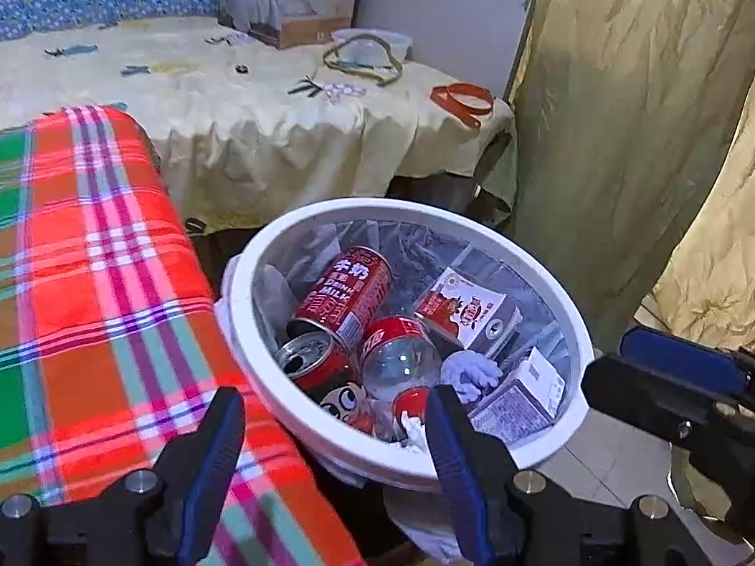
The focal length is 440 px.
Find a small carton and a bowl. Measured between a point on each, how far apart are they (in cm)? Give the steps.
Small carton: at (469, 309), depth ≈ 32.3 cm
Bowl: at (368, 44), depth ≈ 108.1 cm
Gap in the image plane ≈ 67.5 cm
Depth gap = 108.1 - 32.3 = 75.8 cm
Distance = sqrt(gap in the image plane^2 + depth gap^2) = sqrt(67.5^2 + 75.8^2) = 101.5 cm
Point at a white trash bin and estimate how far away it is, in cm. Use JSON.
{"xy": [551, 286], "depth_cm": 31.0}
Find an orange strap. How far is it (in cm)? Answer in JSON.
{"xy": [465, 101], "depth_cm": 91.2}
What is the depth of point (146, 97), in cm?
68.2
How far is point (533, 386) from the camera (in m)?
0.236
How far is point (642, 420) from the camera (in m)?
0.104
